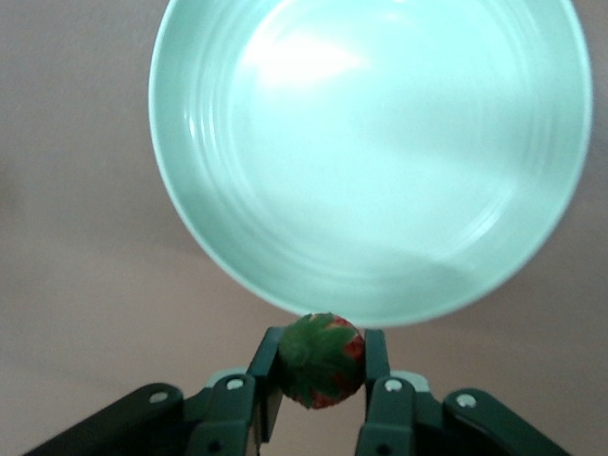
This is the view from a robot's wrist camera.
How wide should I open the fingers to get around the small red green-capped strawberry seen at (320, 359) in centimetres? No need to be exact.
~3 cm
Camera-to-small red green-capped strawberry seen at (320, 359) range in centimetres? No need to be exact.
~13 cm
